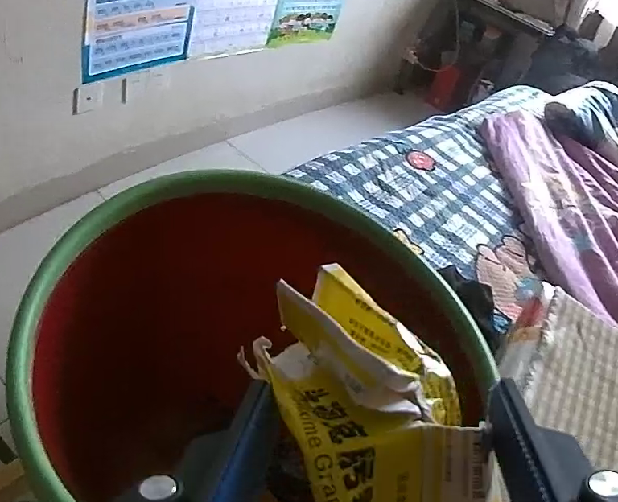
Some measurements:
From where the camera stands, is the crumpled yellow packet at (x=389, y=470) or the spot at pixel (x=67, y=285) closer? The crumpled yellow packet at (x=389, y=470)
Depth to the red bin at (x=131, y=340), please. [centimetres] Say it as you would aloud. Thirty centimetres
Between the spot at pixel (x=129, y=7) and the spot at pixel (x=599, y=250), which is further from where the shot was taken? The spot at pixel (x=129, y=7)
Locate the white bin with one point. White bin not found
I'm trying to figure out if the spot at pixel (x=359, y=325) or the spot at pixel (x=293, y=207) is closer to the camera. Which? The spot at pixel (x=359, y=325)
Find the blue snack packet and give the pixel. Not visible
